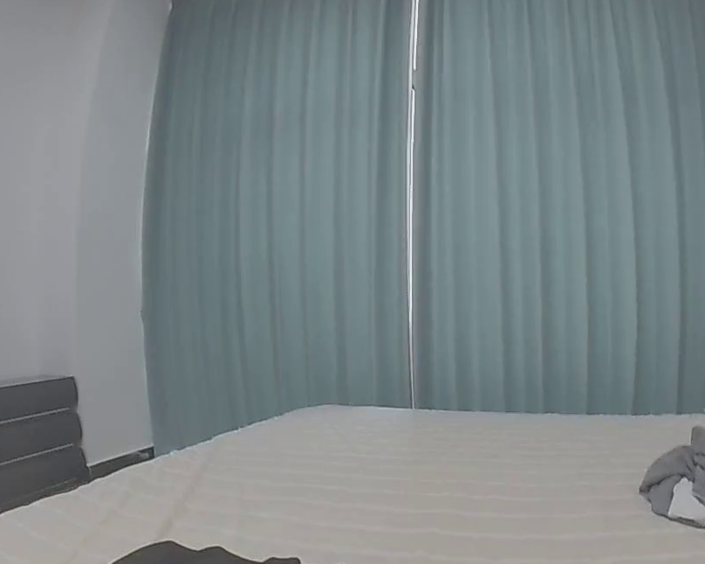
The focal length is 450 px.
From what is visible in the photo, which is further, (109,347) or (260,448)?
(109,347)

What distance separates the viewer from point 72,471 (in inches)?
83.46

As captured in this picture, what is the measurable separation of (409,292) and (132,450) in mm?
1825

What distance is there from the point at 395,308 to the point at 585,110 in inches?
48.39

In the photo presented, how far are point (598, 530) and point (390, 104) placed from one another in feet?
6.714

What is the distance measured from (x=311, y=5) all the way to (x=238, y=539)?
2611 mm

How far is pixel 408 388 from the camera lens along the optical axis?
201.4 centimetres

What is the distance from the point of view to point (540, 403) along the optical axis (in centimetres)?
177.2

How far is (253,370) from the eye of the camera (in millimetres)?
2368

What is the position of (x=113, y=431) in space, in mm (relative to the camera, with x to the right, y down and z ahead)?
(-1358, 754, 2383)

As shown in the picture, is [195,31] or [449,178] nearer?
[449,178]

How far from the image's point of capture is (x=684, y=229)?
159.4 centimetres

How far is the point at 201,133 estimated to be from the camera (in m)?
2.630

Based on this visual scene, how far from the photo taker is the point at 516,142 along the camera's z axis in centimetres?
191.7

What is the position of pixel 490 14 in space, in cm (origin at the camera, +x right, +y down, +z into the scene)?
(58.7, -131.5, 202.7)

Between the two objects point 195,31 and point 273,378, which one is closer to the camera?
point 273,378

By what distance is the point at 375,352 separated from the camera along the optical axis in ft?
6.886

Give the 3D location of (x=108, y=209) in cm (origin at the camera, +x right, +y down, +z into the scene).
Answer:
(-135.7, -43.4, 251.2)

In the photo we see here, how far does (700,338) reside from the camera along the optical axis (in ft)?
5.026

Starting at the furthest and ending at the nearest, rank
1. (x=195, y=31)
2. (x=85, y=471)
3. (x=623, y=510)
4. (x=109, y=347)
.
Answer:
(x=195, y=31), (x=109, y=347), (x=85, y=471), (x=623, y=510)

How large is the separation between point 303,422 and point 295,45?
1964 millimetres

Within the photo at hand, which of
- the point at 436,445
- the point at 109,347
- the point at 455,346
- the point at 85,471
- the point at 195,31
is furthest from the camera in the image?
the point at 195,31

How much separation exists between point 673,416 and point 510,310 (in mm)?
811
